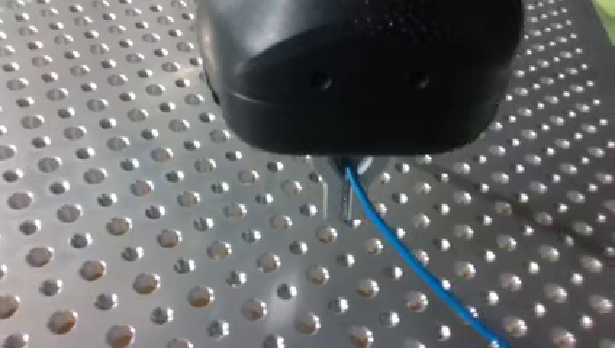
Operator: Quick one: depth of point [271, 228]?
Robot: 7.3 in.
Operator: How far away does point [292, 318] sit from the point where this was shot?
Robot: 6.4 in.
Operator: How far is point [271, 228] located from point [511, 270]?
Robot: 4.1 in.
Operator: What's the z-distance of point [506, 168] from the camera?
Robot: 9.1 in.
